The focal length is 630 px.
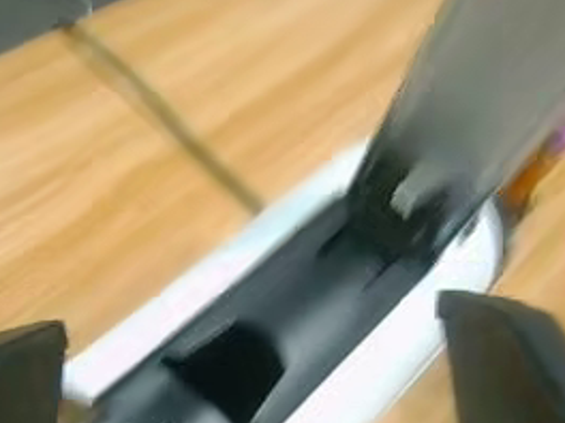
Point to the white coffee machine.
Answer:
(283, 319)

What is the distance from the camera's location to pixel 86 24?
24.16 inches

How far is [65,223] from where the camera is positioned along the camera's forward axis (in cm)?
48.0

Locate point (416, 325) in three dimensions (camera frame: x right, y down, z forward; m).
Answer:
(0.053, 0.044, 0.251)

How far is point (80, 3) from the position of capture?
1765mm

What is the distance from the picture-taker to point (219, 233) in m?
0.514

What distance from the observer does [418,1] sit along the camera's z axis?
0.792 m

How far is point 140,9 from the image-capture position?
0.647m

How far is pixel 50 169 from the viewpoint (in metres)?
0.506

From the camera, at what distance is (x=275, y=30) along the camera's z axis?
0.689 m

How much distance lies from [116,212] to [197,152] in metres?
0.098

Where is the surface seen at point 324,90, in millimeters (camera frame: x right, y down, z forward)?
(39, -111, 657)
